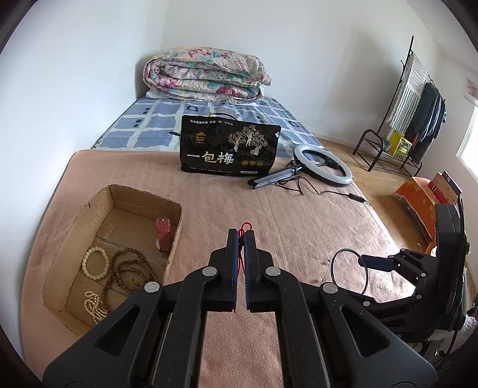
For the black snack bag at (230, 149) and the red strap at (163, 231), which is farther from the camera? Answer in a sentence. Between the red strap at (163, 231) and the black snack bag at (230, 149), the one that lies farther from the camera is the black snack bag.
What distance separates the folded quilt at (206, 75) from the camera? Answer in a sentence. From the lens, the folded quilt at (206, 75) is about 889 millimetres away.
